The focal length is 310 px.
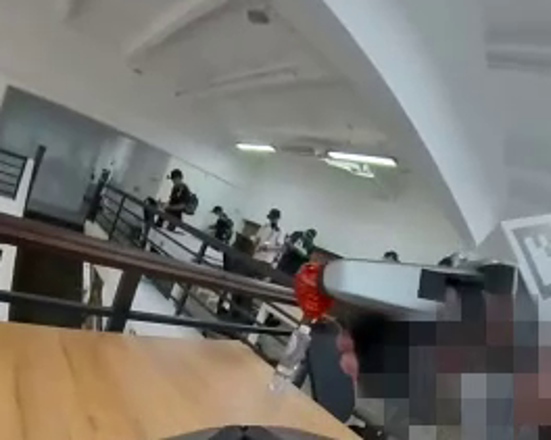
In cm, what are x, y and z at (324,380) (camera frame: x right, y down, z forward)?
(22.1, 67.9, 123.3)

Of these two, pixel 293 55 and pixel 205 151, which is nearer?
pixel 293 55

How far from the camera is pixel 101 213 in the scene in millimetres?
4886

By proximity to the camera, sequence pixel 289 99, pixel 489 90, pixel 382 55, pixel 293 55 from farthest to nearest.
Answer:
1. pixel 289 99
2. pixel 293 55
3. pixel 489 90
4. pixel 382 55

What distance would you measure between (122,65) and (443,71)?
195.14 inches

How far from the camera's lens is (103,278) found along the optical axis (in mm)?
3767

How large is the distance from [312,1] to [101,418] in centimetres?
135.0

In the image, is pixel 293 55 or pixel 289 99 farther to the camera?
pixel 289 99

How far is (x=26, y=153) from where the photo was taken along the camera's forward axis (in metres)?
4.179

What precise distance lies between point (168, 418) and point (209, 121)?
6146 millimetres

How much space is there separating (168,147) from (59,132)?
1.919m

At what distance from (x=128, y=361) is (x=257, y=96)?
15.111ft

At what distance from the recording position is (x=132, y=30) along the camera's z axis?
13.506ft

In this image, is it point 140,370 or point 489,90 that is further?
point 489,90

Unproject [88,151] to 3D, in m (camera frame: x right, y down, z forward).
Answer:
(-3.111, -1.265, 4.874)

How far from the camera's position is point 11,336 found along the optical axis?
569 mm

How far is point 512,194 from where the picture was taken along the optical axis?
3.786 metres

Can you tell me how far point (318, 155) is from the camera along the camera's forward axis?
15.359ft

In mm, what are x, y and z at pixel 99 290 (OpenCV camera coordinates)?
(-2369, 899, 3784)

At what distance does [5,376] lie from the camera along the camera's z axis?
443 mm

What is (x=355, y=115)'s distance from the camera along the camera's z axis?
13.351ft

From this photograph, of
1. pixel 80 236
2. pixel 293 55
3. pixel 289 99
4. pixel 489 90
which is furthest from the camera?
pixel 289 99

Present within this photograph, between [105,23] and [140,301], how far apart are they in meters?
4.103
